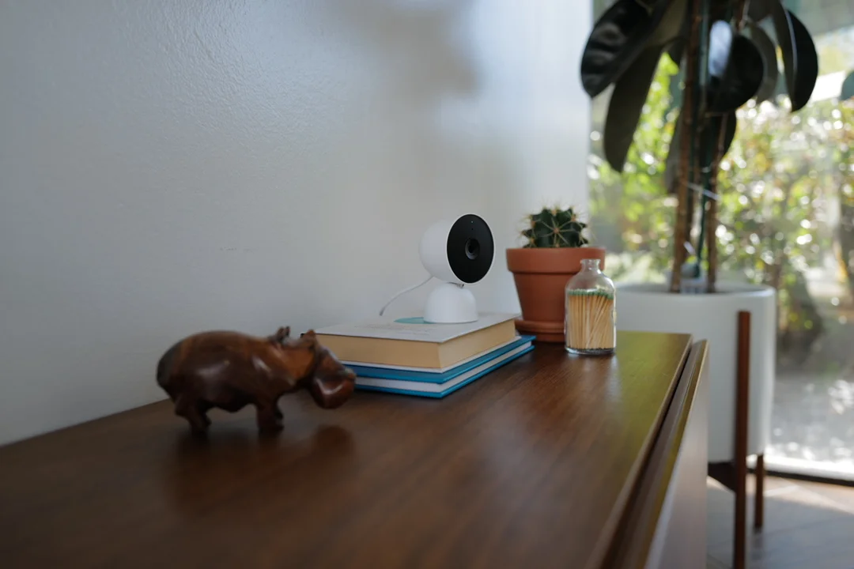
What's the white security camera's width in mm? 64 millimeters
Find the bigger object: the carved wooden hippo figurine or the white security camera. the carved wooden hippo figurine
What would you say the width of the white ceramic planter is in mm? 308 millimeters
Guess how far the white ceramic planter is from the lens. [mm] 1325 millimeters
Does the white book cover located at (x=414, y=328) or the carved wooden hippo figurine sit farther from the camera? the white book cover
Between the white security camera and the terracotta pot, what's closest to the camera? the white security camera
